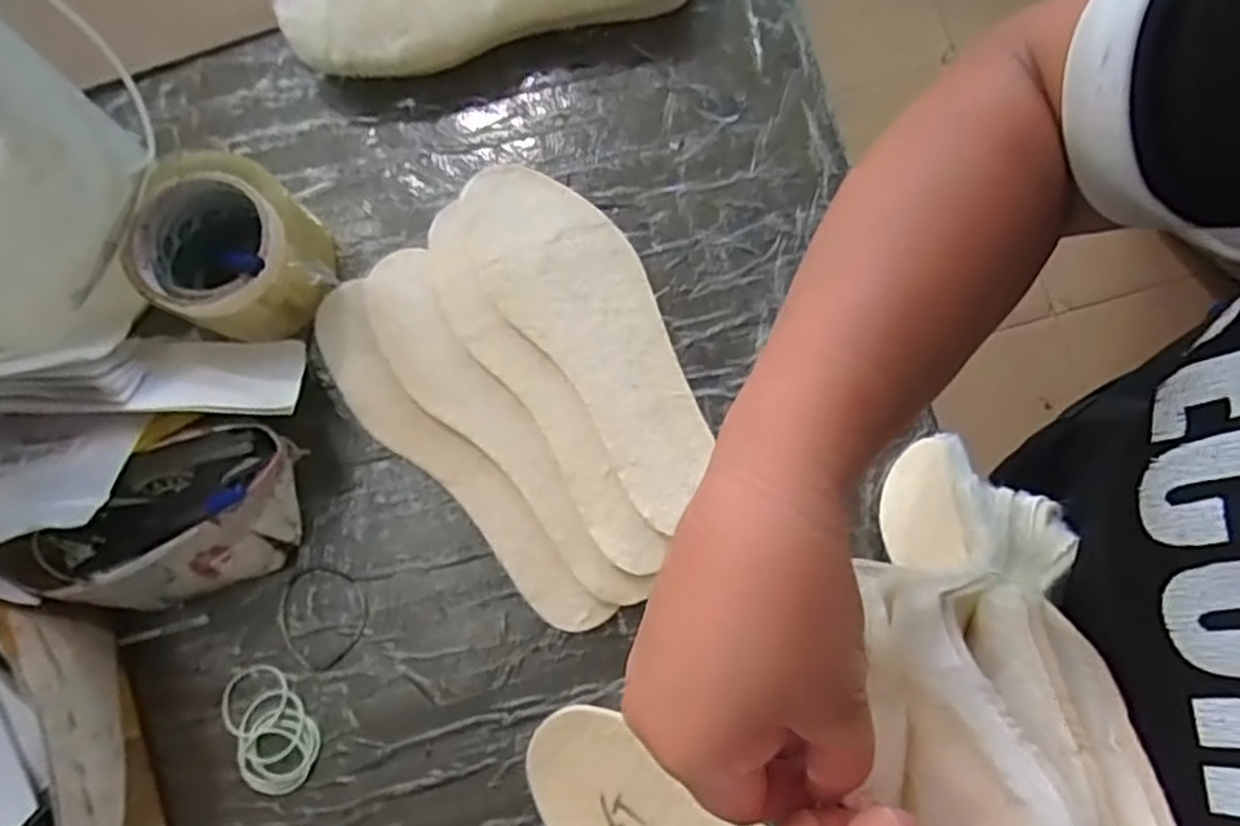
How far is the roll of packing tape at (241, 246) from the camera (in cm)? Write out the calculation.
Endpoints: (121, 251), (336, 251)
True size ≈ 13.6 cm
Size in the image = 336 - 121 = 215 px
Focal length ≈ 770 px
Depth = focal length × true size / size in the image = 770 × 13.6 / 215 = 48.7 cm
